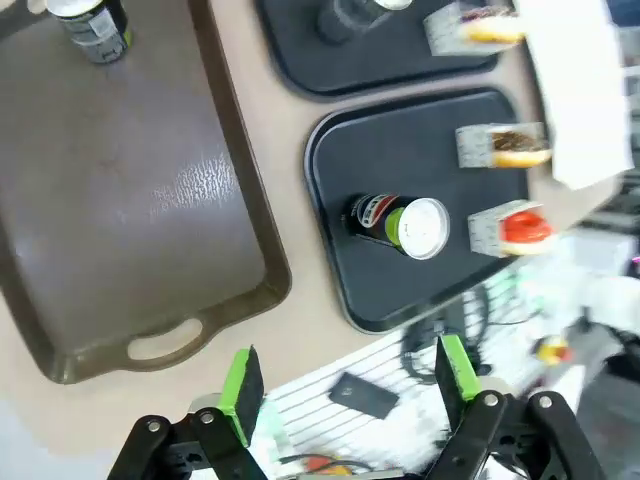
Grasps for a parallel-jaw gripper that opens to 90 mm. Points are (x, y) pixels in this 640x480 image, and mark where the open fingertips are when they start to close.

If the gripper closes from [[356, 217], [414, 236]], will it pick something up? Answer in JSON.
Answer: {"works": false, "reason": "finger_hits_object"}

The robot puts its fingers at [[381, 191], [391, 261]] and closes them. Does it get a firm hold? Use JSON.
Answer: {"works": true}

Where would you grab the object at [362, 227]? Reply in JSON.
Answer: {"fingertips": [[394, 262], [411, 184]]}

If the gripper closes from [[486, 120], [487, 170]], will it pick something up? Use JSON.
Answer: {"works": false, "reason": "slips"}

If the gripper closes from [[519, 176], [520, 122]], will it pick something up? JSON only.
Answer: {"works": true}

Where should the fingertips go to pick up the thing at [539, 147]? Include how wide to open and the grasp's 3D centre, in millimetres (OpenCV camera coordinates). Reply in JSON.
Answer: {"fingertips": [[509, 180], [521, 123]], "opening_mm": 78, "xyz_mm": [240, -116, 391]}

